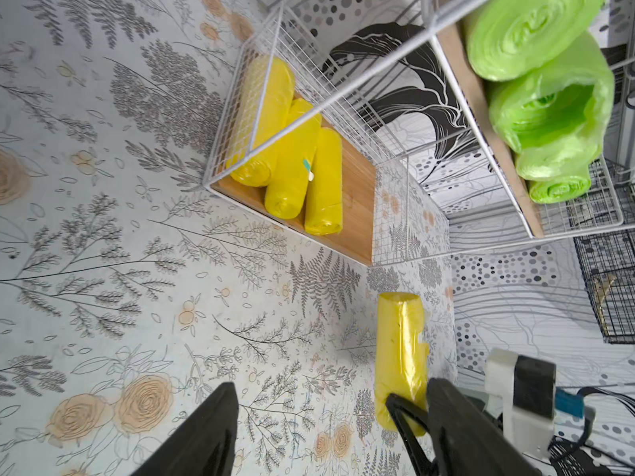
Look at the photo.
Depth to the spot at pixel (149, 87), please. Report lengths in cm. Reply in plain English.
The camera is 26.0 centimeters from the spot at pixel (149, 87).
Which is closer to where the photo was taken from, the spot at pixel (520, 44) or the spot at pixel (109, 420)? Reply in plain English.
Looks like the spot at pixel (520, 44).
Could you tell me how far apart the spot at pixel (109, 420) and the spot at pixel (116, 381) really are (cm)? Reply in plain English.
2.4 centimeters or so.
